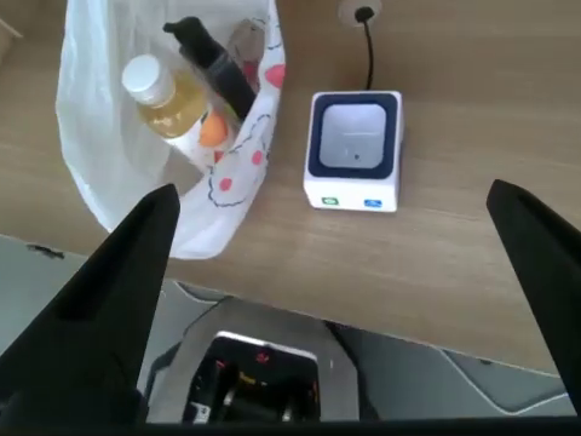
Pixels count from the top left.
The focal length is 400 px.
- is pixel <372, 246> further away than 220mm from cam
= yes
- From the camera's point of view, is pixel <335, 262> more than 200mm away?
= yes
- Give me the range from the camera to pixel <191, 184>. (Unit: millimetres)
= 483
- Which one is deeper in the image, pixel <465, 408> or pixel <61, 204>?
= pixel <465, 408>
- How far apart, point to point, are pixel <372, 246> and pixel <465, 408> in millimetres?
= 761
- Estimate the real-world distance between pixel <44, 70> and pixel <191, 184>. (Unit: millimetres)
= 368
